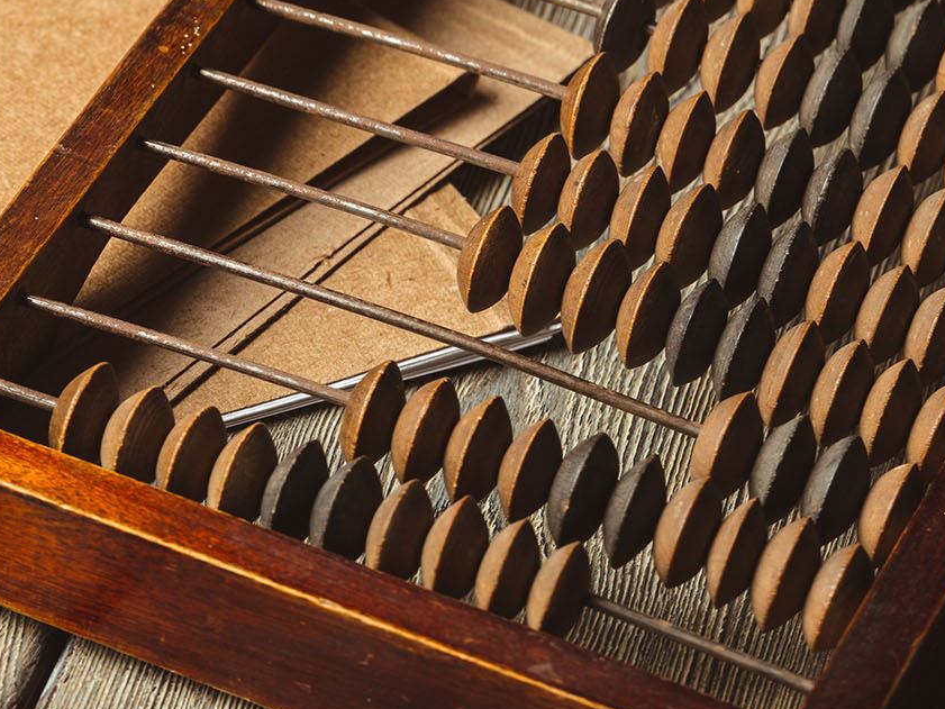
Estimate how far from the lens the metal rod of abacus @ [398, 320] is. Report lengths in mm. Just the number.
487
